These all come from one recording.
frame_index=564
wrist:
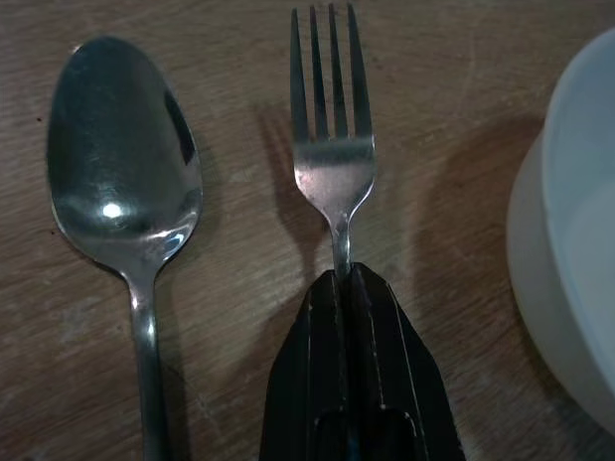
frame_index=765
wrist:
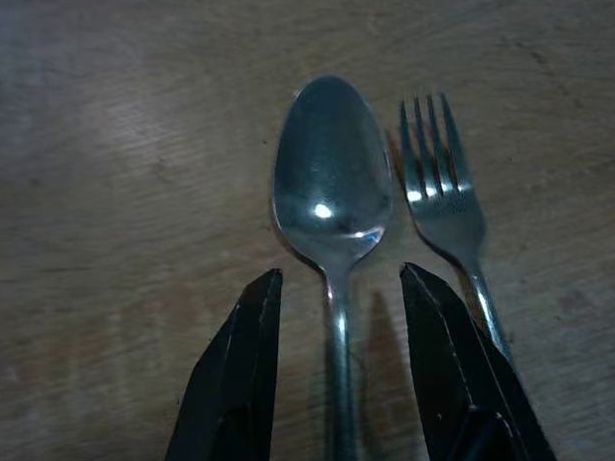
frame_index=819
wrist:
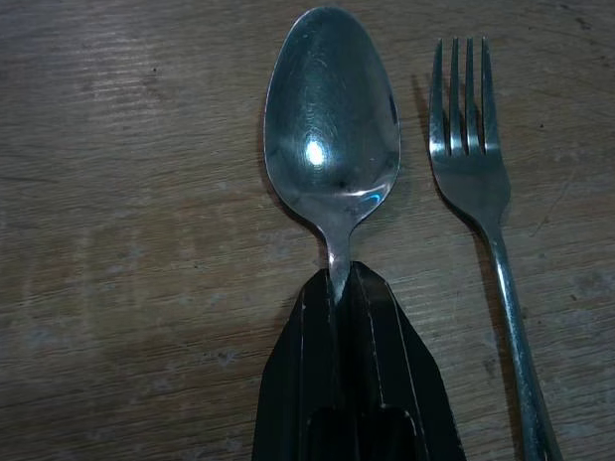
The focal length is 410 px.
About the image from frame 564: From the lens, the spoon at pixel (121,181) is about eleven centimetres away.
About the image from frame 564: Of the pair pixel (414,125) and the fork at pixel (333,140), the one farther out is pixel (414,125).
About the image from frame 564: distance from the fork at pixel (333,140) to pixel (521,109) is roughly ten centimetres
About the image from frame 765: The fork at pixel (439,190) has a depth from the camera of thirteen centimetres.
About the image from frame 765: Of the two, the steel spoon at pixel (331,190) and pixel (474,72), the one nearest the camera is the steel spoon at pixel (331,190).
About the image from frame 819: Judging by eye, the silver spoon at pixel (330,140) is eleven centimetres from the camera.
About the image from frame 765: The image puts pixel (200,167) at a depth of fourteen centimetres.
